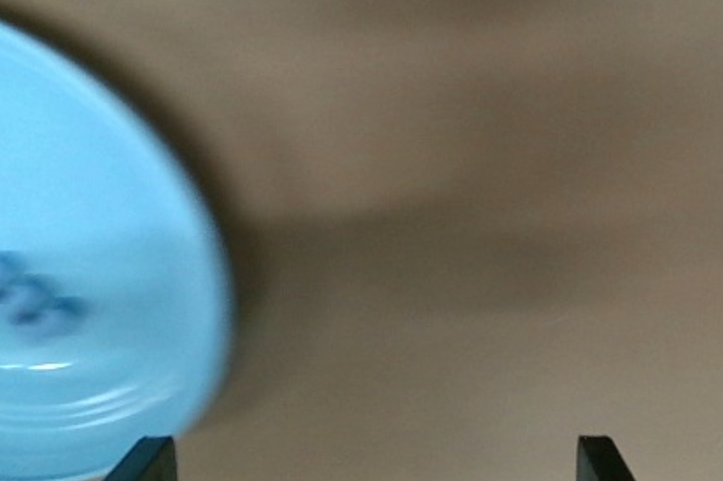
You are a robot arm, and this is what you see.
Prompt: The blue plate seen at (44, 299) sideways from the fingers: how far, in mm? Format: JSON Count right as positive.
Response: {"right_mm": -130}

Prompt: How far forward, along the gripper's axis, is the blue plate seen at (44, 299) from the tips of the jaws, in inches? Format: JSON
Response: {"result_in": 3.5}

